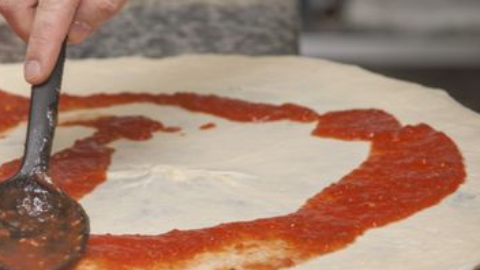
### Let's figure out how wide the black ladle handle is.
roughly 1.7 cm

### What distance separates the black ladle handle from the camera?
I'd say 108.2 cm.

